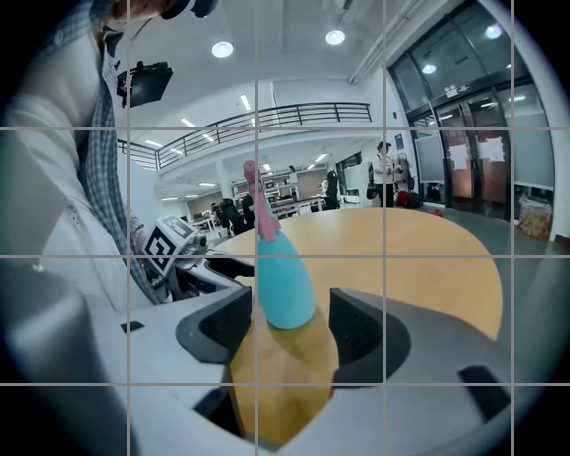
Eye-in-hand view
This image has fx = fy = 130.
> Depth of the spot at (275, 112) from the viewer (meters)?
about 3.4 metres
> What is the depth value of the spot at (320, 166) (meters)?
about 5.1 metres
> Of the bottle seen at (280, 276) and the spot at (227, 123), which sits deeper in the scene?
the spot at (227, 123)
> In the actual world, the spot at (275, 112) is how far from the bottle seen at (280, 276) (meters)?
about 4.7 metres
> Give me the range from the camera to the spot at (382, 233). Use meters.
about 0.3 metres
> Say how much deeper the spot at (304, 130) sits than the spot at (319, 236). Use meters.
about 2.9 metres
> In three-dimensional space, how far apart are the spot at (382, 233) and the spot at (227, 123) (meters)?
about 4.9 metres
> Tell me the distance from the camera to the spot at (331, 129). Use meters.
about 3.3 metres
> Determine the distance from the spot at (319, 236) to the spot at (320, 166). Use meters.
about 5.4 metres
